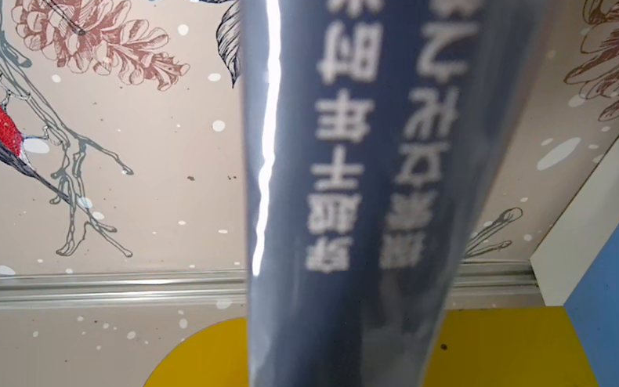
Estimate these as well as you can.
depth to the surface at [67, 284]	33 in
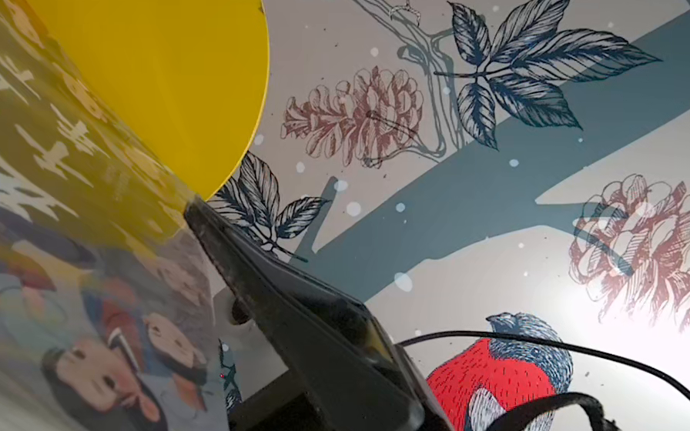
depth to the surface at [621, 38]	26 in
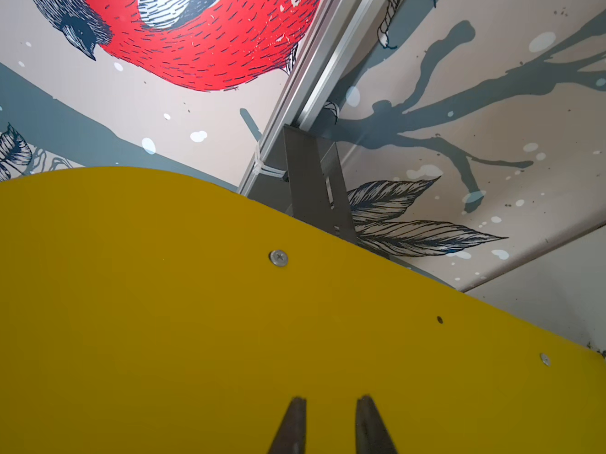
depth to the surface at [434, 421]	7 in
